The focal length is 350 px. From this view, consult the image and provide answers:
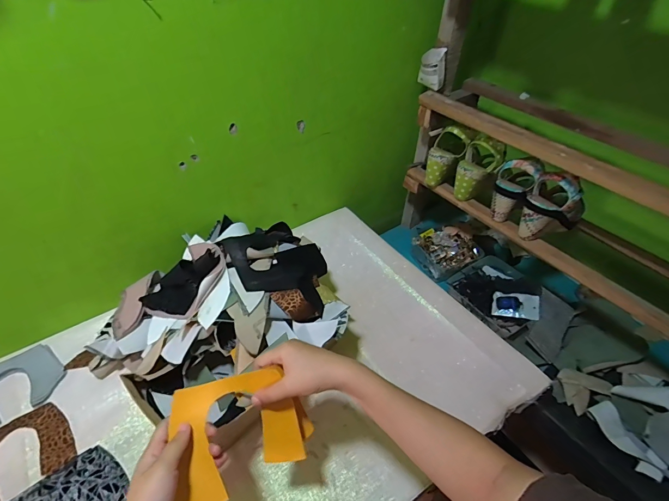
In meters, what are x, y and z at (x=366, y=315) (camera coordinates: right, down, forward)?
(0.066, 0.135, 0.732)

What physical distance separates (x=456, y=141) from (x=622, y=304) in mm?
500

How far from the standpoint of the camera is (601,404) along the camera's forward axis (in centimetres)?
70.9

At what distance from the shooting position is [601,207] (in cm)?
82.9

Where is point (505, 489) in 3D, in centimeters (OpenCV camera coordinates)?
(16.6, 23.3, 34.3)

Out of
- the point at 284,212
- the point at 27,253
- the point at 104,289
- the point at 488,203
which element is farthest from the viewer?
the point at 284,212

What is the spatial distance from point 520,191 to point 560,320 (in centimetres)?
32.8

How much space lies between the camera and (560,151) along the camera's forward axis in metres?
0.634

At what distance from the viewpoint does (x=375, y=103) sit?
0.827m

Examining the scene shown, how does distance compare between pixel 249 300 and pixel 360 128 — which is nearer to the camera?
pixel 249 300

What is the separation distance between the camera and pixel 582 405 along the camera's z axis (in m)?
0.714

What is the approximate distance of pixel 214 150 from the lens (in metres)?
0.660

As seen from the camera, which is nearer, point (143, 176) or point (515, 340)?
point (143, 176)

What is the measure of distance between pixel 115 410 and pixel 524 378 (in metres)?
0.713

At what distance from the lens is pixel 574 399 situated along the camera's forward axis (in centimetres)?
72.1

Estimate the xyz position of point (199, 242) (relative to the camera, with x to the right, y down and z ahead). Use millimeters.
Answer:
(-273, -17, 712)

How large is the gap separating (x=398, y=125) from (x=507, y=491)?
788 mm

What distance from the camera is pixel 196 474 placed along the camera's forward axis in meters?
0.369

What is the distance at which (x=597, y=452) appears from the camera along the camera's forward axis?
0.659 m

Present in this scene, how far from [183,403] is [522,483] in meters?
0.356

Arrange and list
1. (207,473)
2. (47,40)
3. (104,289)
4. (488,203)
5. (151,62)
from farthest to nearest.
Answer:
1. (488,203)
2. (104,289)
3. (151,62)
4. (47,40)
5. (207,473)

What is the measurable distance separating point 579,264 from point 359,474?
0.540 metres

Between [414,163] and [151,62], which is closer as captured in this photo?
[151,62]
